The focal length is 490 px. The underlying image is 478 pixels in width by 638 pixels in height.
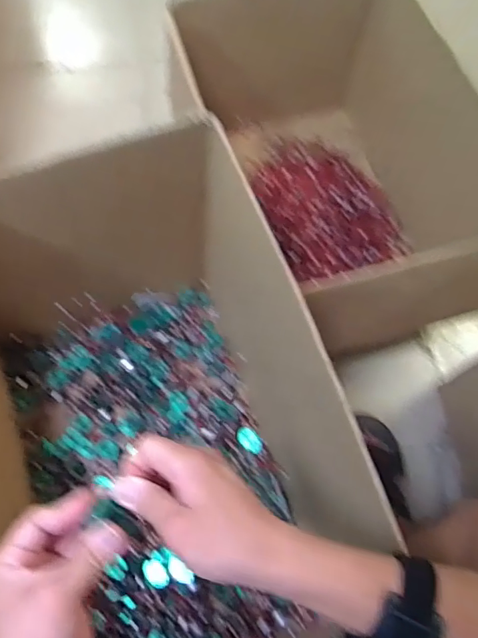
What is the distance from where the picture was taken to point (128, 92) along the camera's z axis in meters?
1.187

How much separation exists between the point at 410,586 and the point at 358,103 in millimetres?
1025

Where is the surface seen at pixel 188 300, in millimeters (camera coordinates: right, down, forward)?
(-106, -32, 973)

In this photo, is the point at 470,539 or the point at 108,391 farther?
the point at 108,391

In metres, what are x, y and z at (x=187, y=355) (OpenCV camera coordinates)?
(-0.103, 0.074, 0.929)

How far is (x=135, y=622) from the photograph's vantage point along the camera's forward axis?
74.6 centimetres

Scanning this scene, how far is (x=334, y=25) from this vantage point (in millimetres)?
1038

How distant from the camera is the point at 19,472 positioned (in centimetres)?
73.7

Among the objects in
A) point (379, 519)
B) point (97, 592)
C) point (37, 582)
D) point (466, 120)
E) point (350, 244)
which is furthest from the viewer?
point (350, 244)

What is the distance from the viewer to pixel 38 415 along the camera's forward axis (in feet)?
2.883

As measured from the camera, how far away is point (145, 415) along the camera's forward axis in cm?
87.8

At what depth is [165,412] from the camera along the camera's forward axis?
885 millimetres

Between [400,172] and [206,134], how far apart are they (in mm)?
536

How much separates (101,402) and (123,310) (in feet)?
0.631

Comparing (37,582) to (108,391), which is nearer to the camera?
(37,582)

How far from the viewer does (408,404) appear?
1004 millimetres

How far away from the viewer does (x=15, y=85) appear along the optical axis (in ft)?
5.334

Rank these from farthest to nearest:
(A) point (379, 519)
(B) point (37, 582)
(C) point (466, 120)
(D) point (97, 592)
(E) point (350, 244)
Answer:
(E) point (350, 244), (C) point (466, 120), (D) point (97, 592), (A) point (379, 519), (B) point (37, 582)

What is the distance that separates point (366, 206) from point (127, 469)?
0.876 meters

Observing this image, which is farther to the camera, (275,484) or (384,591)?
(275,484)

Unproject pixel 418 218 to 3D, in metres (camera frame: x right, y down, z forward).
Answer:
(0.327, -0.181, 0.988)

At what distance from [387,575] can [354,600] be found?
26 mm
